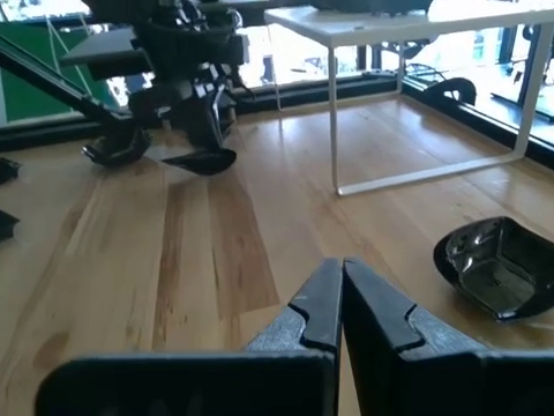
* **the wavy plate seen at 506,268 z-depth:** 10.0 in
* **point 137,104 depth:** 14.2 in
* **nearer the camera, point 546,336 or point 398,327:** point 398,327
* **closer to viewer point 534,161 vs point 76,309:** point 76,309
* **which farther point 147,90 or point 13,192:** point 13,192
